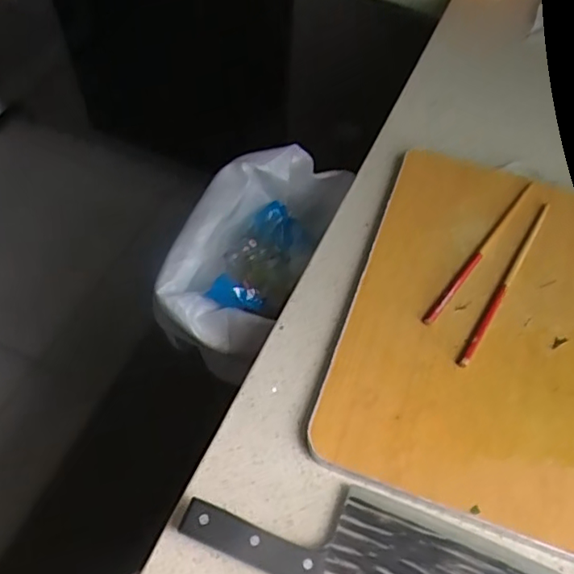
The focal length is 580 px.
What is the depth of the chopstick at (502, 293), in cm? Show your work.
Edge pixels: (548, 207), (459, 367)
True size ≈ 18.3 cm
Size in the image = √((548 − 459)² + (367 − 207)²) = 183 px
Depth = focal length × true size / size in the image = 580 × 18.3 / 183 = 58.0 cm
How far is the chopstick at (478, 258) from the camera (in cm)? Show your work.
Edge pixels: (532, 186), (424, 324)
True size ≈ 18.3 cm
Size in the image = √((532 − 424)² + (324 − 186)²) = 175 px
Depth = focal length × true size / size in the image = 580 × 18.3 / 175 = 60.7 cm
